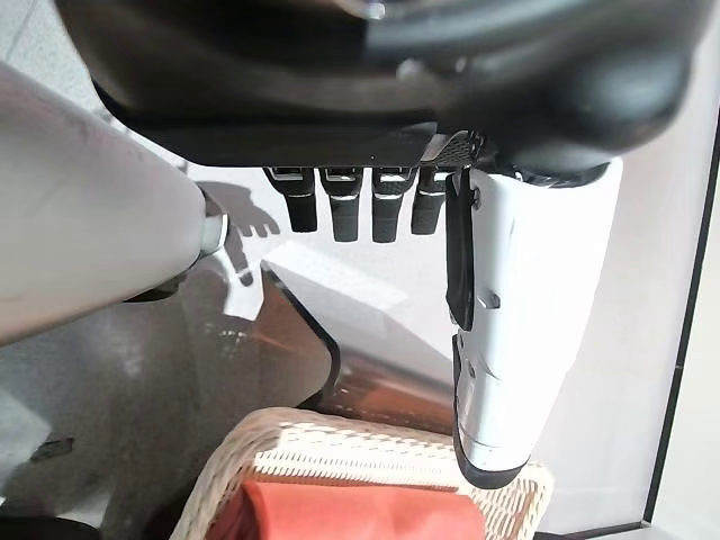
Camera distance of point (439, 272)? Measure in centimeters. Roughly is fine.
Approximately 85 centimeters.
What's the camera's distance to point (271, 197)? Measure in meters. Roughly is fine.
The depth is 0.64 meters.
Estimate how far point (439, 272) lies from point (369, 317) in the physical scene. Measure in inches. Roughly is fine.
About 8 inches apart.
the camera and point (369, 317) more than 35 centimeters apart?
yes
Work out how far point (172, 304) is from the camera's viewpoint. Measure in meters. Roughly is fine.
The depth is 0.55 meters.
